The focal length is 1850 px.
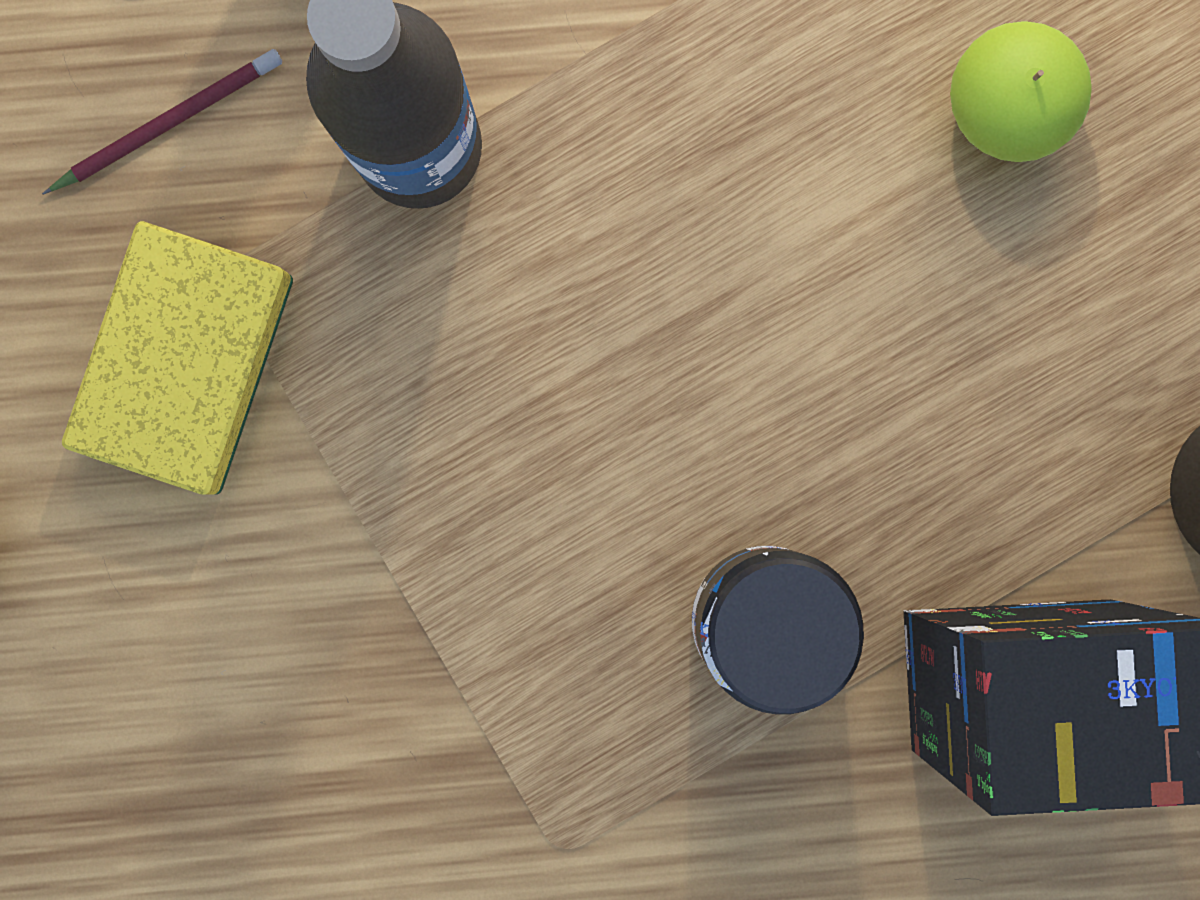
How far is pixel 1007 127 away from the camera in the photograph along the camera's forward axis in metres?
0.81

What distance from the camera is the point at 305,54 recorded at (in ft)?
2.83

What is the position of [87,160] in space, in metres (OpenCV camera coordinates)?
(-0.236, -0.134, 0.855)

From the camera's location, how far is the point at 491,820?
85.5 centimetres

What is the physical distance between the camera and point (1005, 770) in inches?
26.75

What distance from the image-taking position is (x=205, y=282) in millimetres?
830

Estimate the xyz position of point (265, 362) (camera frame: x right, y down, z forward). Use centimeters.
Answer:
(-15.5, -4.0, 85.7)

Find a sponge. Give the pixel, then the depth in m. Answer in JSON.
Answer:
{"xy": [177, 359], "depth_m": 0.829}

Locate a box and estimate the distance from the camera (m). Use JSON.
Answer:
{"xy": [1057, 704], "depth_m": 0.680}

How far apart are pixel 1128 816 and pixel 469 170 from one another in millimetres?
424

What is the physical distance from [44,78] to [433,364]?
8.87 inches

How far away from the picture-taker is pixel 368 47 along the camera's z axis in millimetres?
630

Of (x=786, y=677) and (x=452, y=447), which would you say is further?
(x=452, y=447)

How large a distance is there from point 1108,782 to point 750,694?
0.485 feet

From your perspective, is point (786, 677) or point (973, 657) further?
point (786, 677)

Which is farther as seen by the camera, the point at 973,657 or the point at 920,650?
the point at 920,650

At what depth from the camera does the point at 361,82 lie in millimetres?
664

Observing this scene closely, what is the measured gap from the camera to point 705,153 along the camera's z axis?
0.86m

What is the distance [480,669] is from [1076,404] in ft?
0.99
